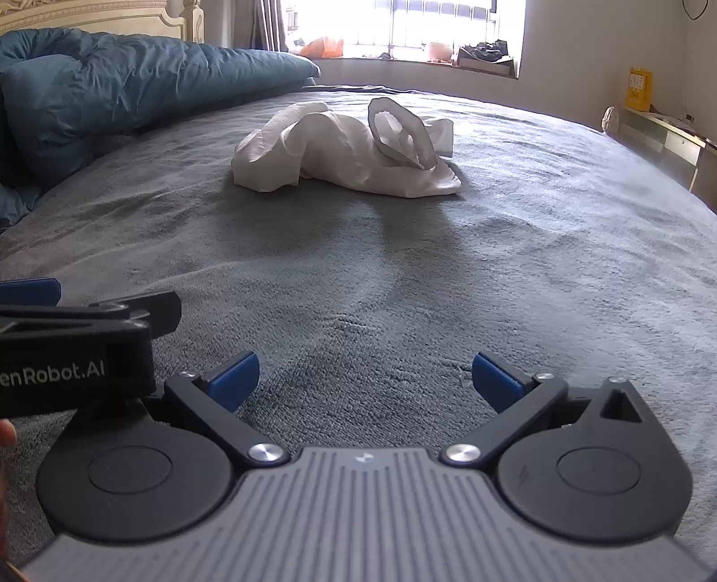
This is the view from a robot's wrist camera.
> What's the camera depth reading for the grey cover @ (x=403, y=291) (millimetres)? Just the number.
225
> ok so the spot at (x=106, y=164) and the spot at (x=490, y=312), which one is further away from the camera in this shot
spot at (x=106, y=164)
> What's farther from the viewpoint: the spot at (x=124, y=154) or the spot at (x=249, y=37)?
spot at (x=249, y=37)
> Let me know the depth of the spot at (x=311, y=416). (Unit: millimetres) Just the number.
150
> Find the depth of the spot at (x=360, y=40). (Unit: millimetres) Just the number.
2190
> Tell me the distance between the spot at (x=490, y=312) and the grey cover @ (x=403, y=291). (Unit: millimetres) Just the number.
60
